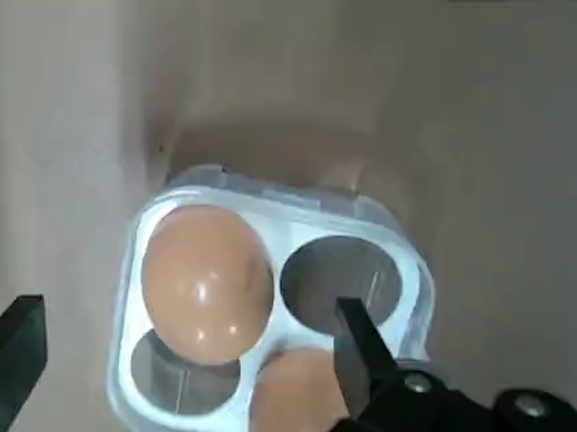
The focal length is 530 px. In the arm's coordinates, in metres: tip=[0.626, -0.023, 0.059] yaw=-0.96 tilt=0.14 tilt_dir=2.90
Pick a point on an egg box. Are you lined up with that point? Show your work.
Egg box: pixel (332, 231)
Going straight down, the gripper lands at: (193, 309)
Error right in the image ≈ 0.041 m
Error up in the image ≈ 0.017 m
Image right, in the arm's axes = (cos(yaw), sin(yaw)) = (cos(-0.96), sin(-0.96)) = (0.574, -0.819)
Image up, in the arm's axes = (-sin(yaw), cos(yaw)) = (0.819, 0.574)
Move = error right × image right + error up × image up = 0.041 × (0.574, -0.819) + 0.017 × (0.819, 0.574) = (0.037, -0.024) m
Goal = tip + move = (0.626, -0.023) + (0.037, -0.024) = (0.663, -0.047) m
Length of the move = √(0.037² + (-0.024)²) = 0.044 m
Lined up (within 0.02 m)? 0.044 ≥ 0.02, so no
